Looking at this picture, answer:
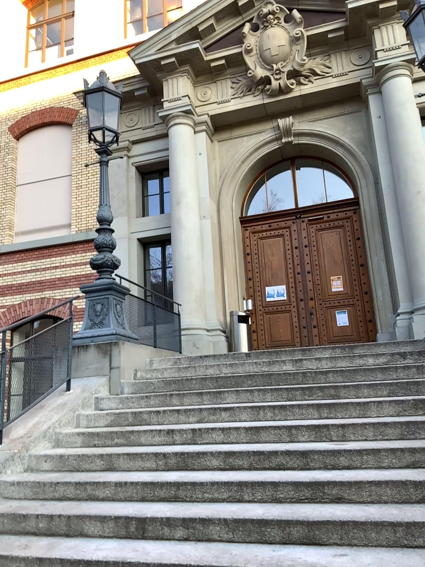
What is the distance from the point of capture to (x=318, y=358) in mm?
4938

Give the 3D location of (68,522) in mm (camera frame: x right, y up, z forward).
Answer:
(-892, -1529, 2936)

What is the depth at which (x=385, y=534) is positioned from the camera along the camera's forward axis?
2438 mm

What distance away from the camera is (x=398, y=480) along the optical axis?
9.25 ft

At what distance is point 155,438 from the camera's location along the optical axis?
386cm

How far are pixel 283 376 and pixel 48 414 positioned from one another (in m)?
2.25

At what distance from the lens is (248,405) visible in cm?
422

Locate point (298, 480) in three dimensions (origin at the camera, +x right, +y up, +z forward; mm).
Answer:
(555, -1291, 2994)

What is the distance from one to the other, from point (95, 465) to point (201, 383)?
5.07 feet

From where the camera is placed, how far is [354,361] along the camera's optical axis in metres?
4.70

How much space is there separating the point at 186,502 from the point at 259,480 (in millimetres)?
489

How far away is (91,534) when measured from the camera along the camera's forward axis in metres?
2.82

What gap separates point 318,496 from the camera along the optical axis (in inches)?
112

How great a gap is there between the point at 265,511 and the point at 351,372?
83.9 inches

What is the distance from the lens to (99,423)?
4305 millimetres

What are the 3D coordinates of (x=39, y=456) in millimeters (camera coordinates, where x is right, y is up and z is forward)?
(-1399, -1456, 3836)
